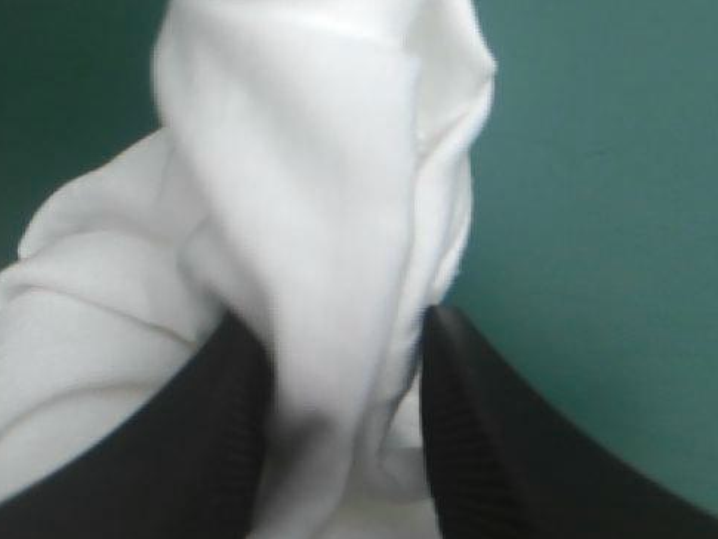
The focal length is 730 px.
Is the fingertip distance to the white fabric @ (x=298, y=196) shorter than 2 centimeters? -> No.
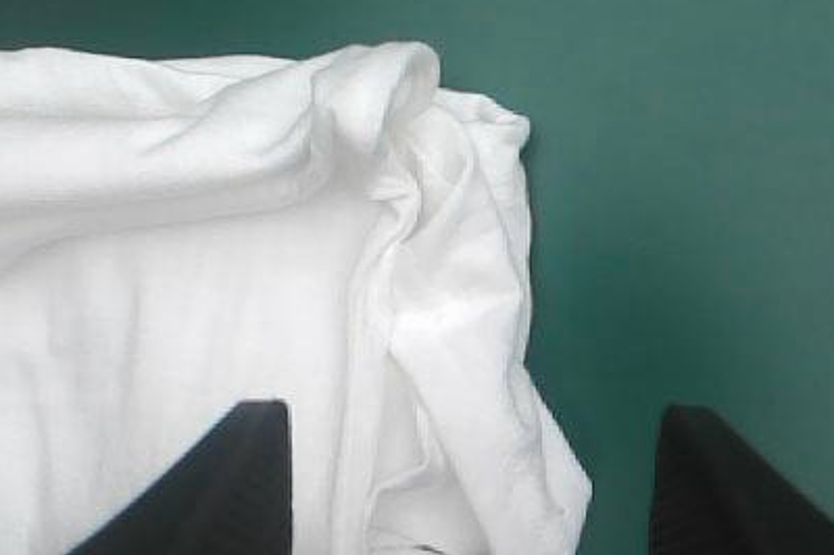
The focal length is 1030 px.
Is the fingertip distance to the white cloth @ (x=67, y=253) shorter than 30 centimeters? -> Yes.
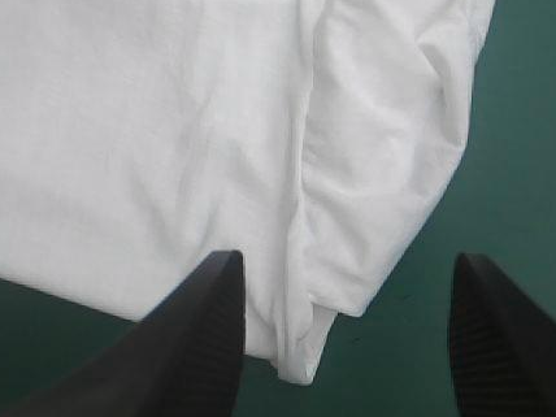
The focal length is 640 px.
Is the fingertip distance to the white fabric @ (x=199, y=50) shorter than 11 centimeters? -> No.
